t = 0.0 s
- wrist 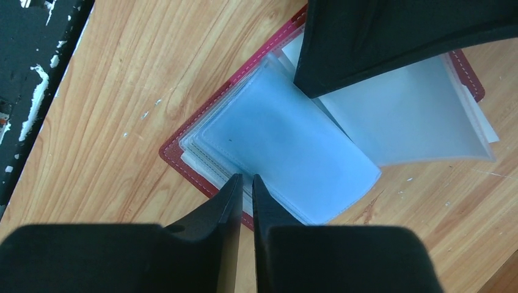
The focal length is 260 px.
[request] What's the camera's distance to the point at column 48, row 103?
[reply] 139 mm
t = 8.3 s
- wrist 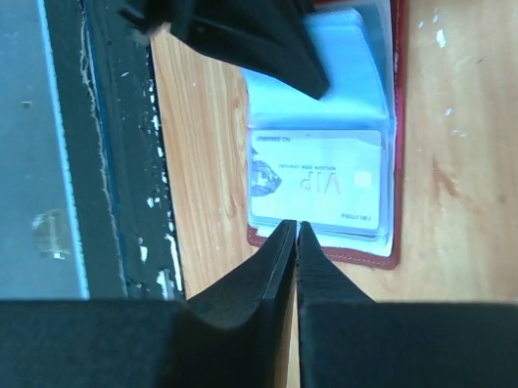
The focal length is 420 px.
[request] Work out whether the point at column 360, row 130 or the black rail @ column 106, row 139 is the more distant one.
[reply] The black rail @ column 106, row 139
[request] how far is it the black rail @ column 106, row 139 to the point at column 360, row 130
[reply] 231 mm
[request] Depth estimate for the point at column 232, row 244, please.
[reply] 303 mm
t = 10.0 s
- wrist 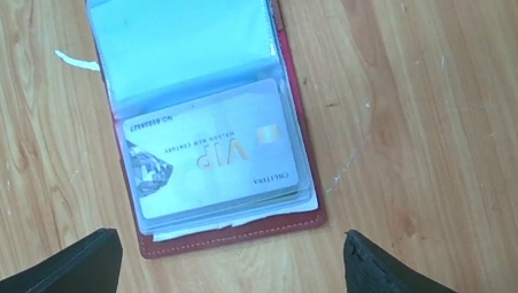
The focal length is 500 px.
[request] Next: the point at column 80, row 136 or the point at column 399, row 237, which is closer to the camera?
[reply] The point at column 399, row 237
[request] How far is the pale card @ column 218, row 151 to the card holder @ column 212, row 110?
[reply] 21 mm
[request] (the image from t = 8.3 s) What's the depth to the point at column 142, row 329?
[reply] 34 mm
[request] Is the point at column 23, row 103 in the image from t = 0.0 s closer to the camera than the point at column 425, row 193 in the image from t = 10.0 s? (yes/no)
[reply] Yes
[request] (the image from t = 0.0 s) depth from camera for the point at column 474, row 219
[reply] 196 mm
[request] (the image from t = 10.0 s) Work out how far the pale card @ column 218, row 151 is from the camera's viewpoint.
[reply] 251 mm
